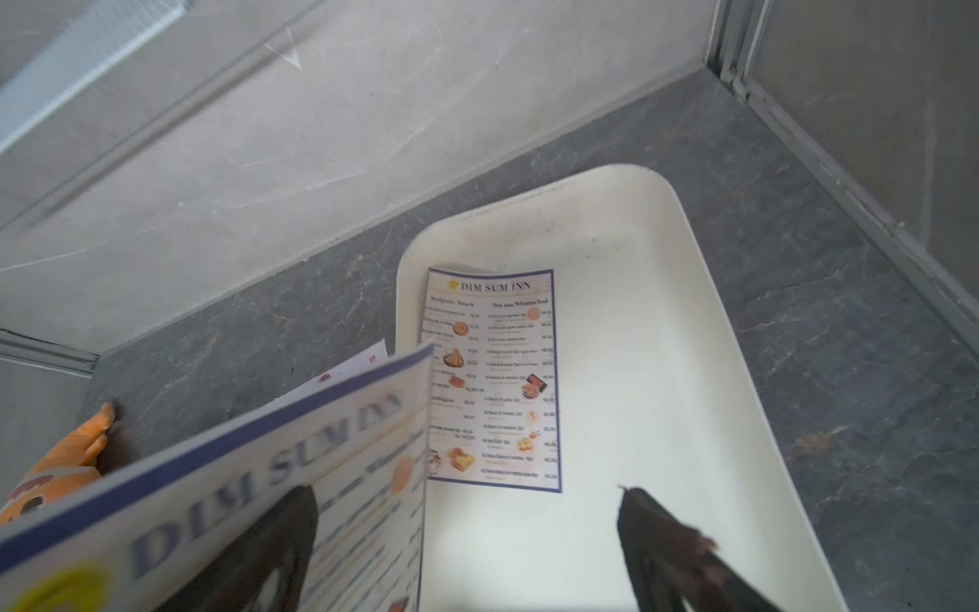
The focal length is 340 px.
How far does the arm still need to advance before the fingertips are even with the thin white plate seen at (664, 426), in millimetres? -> 146
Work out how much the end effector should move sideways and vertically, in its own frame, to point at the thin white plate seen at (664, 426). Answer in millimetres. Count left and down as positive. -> (-154, 116)
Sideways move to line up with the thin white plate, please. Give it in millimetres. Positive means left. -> -154
